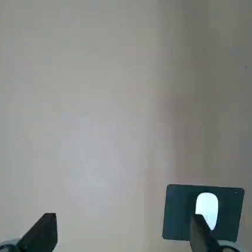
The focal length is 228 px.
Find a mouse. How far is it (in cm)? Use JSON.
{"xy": [206, 207], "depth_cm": 59.7}
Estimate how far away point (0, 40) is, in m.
0.538
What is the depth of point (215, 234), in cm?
62.1
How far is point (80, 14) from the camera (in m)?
0.526
